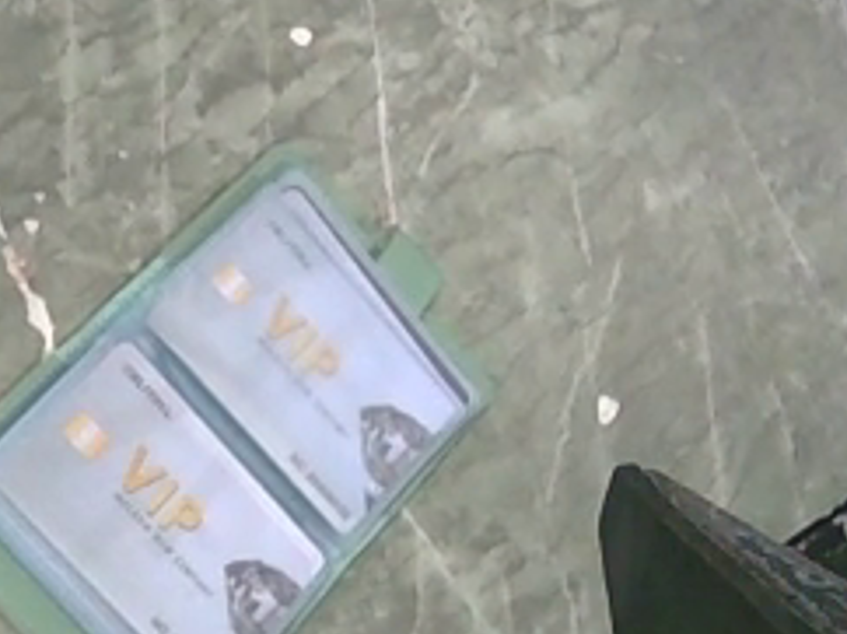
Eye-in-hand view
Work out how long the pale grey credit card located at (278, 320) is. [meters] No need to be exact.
0.09
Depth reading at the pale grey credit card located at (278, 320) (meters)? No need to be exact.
0.39
